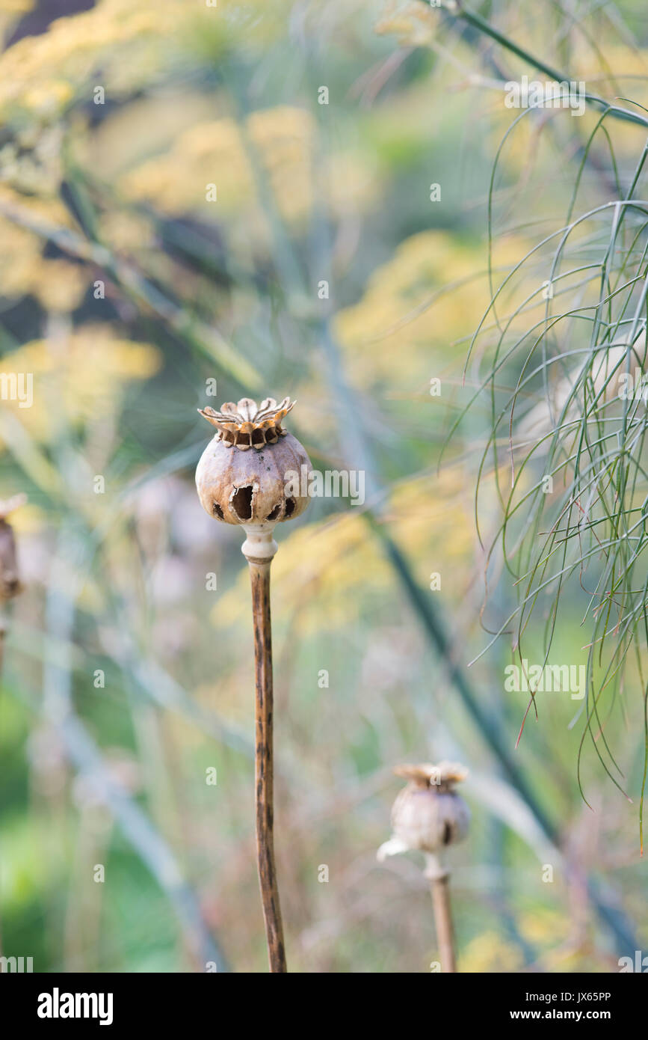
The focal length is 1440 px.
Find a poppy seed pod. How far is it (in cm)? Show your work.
Location: (250, 465)
Endpoints: (248, 397), (248, 533)
Size in the image = 533 - 397 = 136 px
Physical size ~ 4.6 cm
Distance = focal length * physical size / size in the image = 1440 * 4.6 / 136 = 48.7 cm
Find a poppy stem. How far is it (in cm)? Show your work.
Location: (264, 739)
Endpoints: (258, 527), (273, 970)
Size in the image = sqrt((273 - 258)**2 + (970 - 527)**2) = 443 px
Physical size ~ 15.0 cm
Distance = focal length * physical size / size in the image = 1440 * 15.0 / 443 = 48.8 cm
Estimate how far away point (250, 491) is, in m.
0.48
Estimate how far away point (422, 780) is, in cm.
58.5
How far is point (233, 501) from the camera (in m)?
0.49
